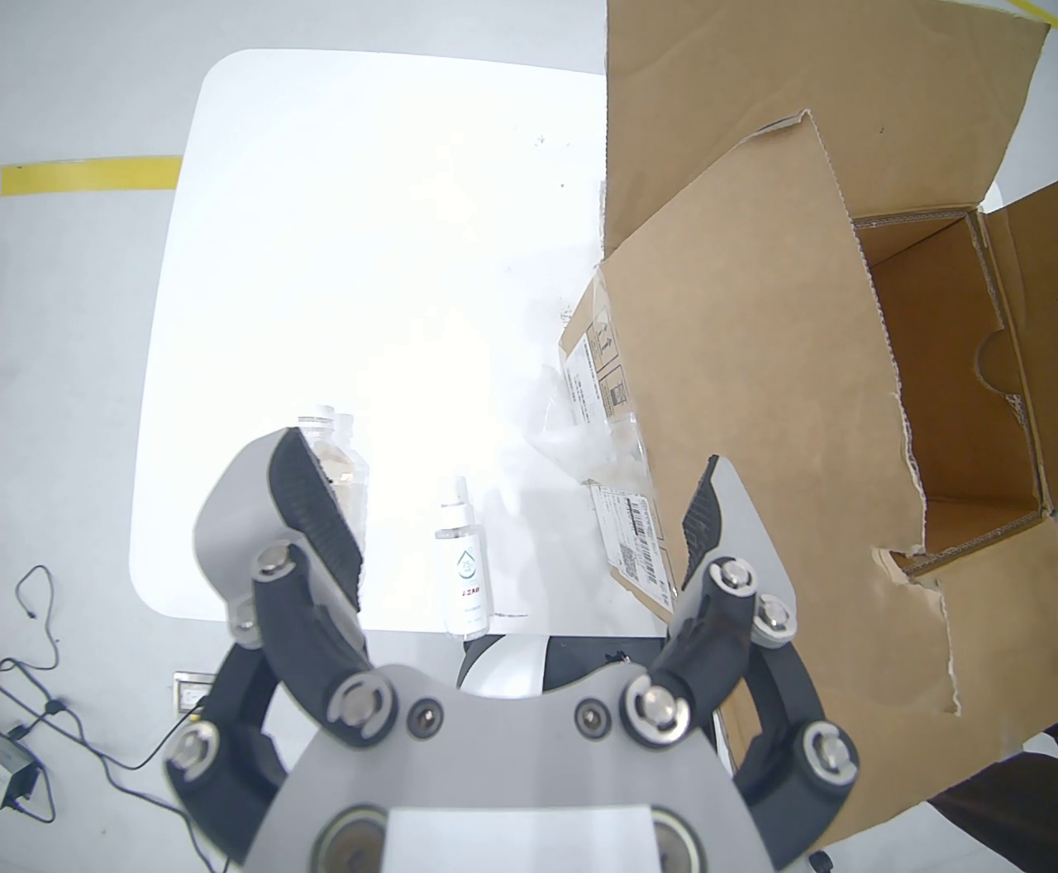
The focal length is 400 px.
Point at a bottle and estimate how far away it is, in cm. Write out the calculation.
Location: (460, 555)
Opposite edges: (448, 478), (471, 640)
Span in pixels = sqrt((471 - 448)**2 + (640 - 478)**2) = 164 px
Actual span ~ 14.0 cm
Distance = focal length * actual span / span in pixels = 400 * 14.0 / 164 = 34.1 cm
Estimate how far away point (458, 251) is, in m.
0.39
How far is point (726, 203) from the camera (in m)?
0.16
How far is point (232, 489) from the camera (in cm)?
9.0
